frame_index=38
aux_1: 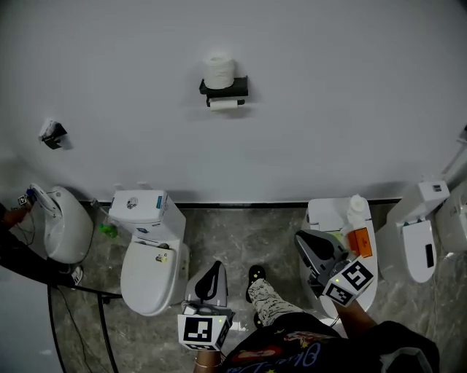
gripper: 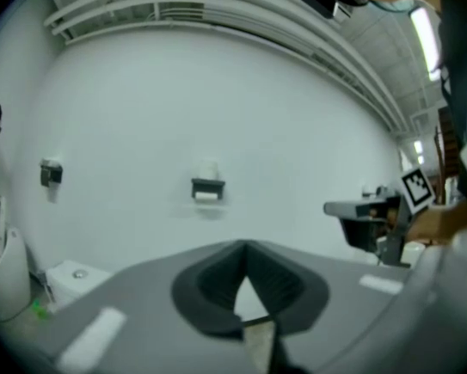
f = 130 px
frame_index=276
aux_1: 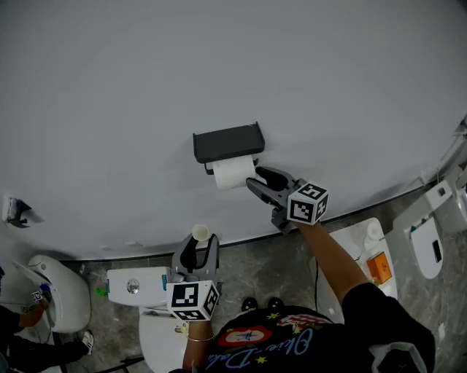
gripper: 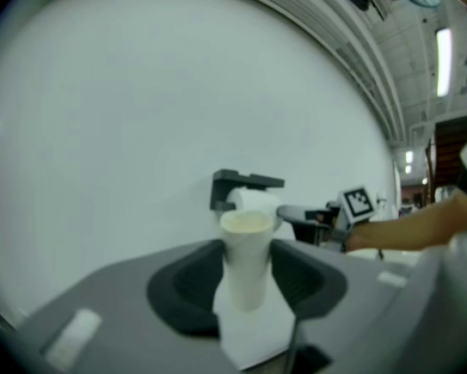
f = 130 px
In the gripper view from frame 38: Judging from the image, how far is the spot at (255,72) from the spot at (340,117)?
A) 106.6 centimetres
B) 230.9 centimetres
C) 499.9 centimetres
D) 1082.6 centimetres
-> A)
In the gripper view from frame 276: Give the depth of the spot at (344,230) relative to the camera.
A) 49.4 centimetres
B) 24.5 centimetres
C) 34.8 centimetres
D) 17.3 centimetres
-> D)
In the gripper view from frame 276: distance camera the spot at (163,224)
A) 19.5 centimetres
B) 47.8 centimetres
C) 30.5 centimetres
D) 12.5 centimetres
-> C)
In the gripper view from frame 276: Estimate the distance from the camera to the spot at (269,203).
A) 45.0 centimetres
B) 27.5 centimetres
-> B)
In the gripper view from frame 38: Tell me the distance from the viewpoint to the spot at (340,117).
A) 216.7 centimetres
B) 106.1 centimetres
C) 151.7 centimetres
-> B)
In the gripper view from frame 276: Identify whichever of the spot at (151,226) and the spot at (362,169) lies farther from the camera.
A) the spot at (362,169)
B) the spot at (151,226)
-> A)
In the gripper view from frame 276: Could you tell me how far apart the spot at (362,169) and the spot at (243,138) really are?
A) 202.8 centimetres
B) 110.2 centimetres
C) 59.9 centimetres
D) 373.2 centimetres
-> B)
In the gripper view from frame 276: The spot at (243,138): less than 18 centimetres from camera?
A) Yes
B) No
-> B)
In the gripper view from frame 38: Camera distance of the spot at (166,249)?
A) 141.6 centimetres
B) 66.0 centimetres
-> B)
